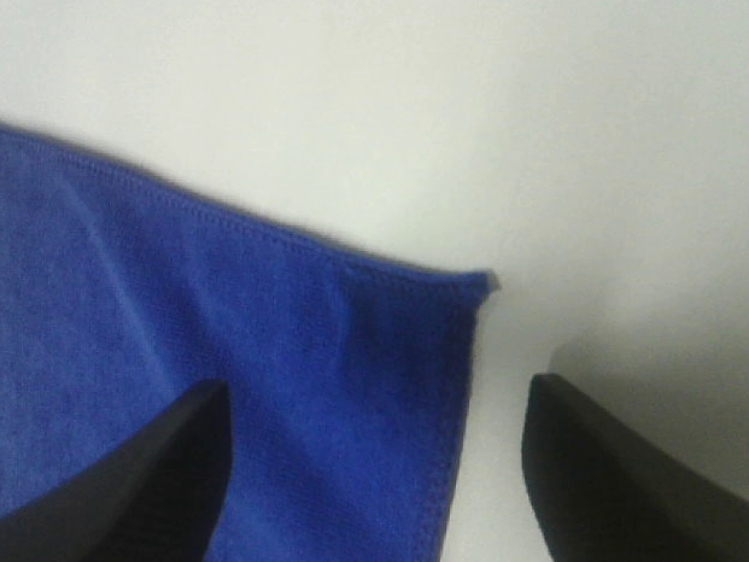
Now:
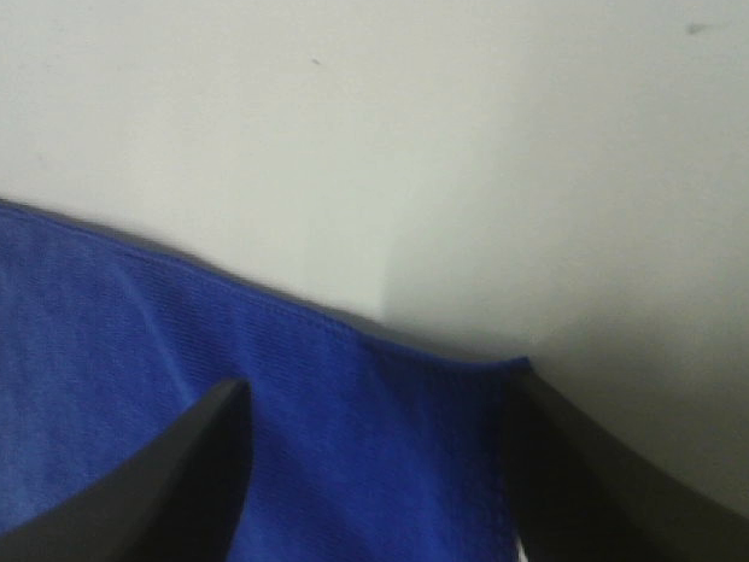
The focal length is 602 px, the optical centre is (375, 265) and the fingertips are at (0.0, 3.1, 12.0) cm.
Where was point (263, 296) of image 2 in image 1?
[216, 210]
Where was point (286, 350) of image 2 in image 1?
[240, 264]
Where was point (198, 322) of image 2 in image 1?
[145, 236]
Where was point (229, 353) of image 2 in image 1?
[179, 267]
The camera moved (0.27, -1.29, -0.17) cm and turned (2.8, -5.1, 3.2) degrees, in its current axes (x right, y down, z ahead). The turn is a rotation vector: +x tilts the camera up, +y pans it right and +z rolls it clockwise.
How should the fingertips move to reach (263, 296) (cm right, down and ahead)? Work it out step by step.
Same point in image 1: (216, 210)
Lens distortion: small
Corrected for the turn = (216, 210) rotated by (-2.8, 5.1, -3.2) degrees = (271, 248)
Disparity in y = 248 − 296 = -48 px
Pixels from centre = 248 − 265 = -17 px
Depth = (focal length × move down − pixels from centre × move ahead) ÷ disparity = (602 × (-1.29) − (-17) × (-0.17)) ÷ (-48) = (-776.58 − 2.89) ÷ (-48) = -779.47 ÷ (-48) = 16.2 cm
Right of the camera = (x − centre x) × depth ÷ focal length = (263 − 375) × 16.2 ÷ 602 = -3.0 cm
Down from the camera = (y − centre y) × depth ÷ focal length = (296 − 265) × 16.2 ÷ 602 = 0.8 cm
Offset = (right, down, depth) − fingertips = (-3.0, 0.8, 16.2) − (0.0, 3.1, 12.0) = (-3.0, -2.3, 4.2) cm
Would closing now pinch that exact spot? no
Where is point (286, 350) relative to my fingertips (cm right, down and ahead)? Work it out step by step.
Same point in image 1: (240, 264)
Lens distortion: small
Corrected for the turn = (240, 264) rotated by (-2.8, 5.1, -3.2) degrees = (296, 299)
Disparity in y = 299 − 350 = -51 px
Pixels from centre = 299 − 265 = 34 px
Depth = (focal length × move down − pixels from centre × move ahead) ÷ disparity = (602 × (-1.29) − 34 × (-0.17)) ÷ (-51) = (-776.58 − (-5.78)) ÷ (-51) = -770.8 ÷ (-51) = 15.1 cm
Right of the camera = (x − centre x) × depth ÷ focal length = (286 − 375) × 15.1 ÷ 602 = -2.2 cm
Down from the camera = (y − centre y) × depth ÷ focal length = (350 − 265) × 15.1 ÷ 602 = 2.1 cm
Offset = (right, down, depth) − fingertips = (-2.2, 2.1, 15.1) − (0.0, 3.1, 12.0) = (-2.2, -1.0, 3.1) cm
Would closing now pinch that exact spot? no
